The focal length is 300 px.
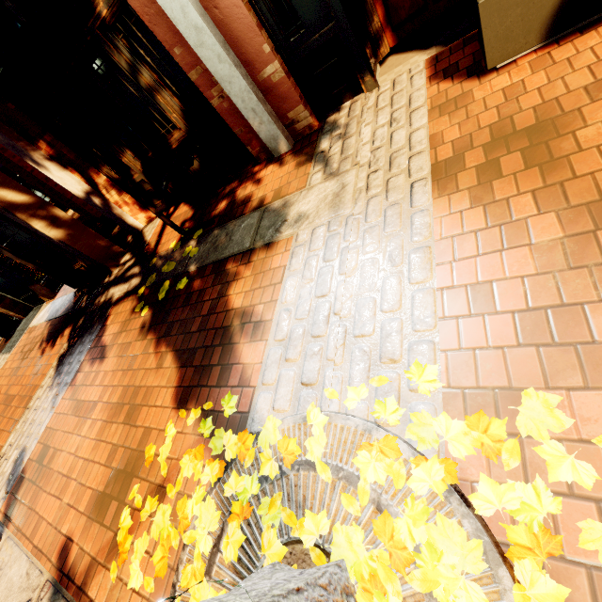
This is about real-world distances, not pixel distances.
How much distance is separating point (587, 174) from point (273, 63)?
3.25 meters

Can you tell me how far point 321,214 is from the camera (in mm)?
2875

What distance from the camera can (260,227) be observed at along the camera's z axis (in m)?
3.45

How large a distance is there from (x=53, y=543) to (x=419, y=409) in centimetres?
353

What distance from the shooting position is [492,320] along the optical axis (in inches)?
61.4

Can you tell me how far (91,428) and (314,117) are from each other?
15.2 ft

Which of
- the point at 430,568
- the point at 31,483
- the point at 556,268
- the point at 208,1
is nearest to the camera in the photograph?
the point at 430,568

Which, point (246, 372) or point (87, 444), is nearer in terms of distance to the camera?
point (246, 372)

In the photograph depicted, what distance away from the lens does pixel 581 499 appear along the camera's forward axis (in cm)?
110

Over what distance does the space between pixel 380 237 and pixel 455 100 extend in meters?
1.53

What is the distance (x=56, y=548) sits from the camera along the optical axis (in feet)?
8.75

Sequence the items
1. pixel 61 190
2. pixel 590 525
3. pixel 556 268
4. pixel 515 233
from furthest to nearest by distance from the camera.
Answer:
pixel 61 190 → pixel 515 233 → pixel 556 268 → pixel 590 525

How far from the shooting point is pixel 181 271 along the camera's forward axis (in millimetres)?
4094

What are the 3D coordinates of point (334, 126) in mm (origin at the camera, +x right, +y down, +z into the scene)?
(405, -2116, 3650)

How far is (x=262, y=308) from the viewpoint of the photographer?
2697mm

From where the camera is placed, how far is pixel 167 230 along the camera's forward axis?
17.6 ft

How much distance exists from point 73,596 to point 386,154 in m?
4.40

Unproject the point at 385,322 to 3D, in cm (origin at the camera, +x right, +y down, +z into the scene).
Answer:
(53, 13, 189)

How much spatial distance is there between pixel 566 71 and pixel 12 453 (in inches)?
289

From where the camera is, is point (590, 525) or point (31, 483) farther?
point (31, 483)

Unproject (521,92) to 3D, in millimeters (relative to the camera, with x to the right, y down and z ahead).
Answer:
(1646, -1555, 2246)

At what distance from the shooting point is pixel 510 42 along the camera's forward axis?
7.57ft

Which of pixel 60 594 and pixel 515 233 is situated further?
pixel 60 594
